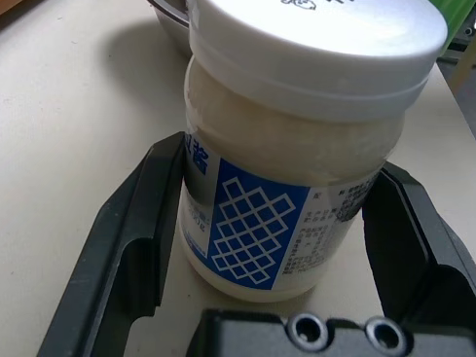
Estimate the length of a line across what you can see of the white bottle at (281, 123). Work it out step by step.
Actual span ≈ 4.6 cm
Opposite edges: (186, 80), (379, 168)
Span in the image = √((379 − 186)² + (168 − 80)²) = 212 px
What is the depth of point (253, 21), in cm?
6.4
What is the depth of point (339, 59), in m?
0.06
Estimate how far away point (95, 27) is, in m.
0.25
